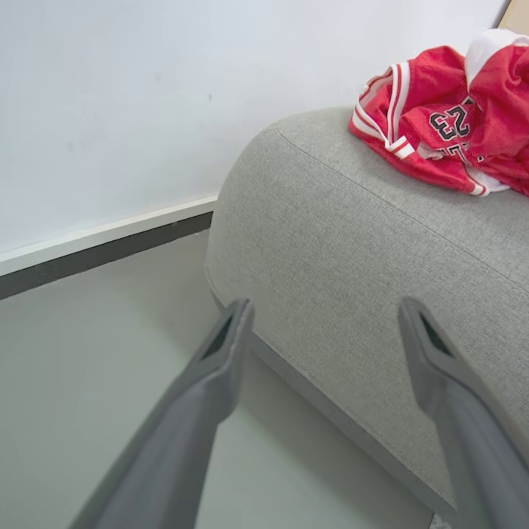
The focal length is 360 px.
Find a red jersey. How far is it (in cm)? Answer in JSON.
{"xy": [463, 125], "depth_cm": 31.1}
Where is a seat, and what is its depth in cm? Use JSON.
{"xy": [507, 294], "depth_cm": 27.7}
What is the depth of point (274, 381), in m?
0.50
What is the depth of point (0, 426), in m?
0.35
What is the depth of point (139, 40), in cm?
42.2
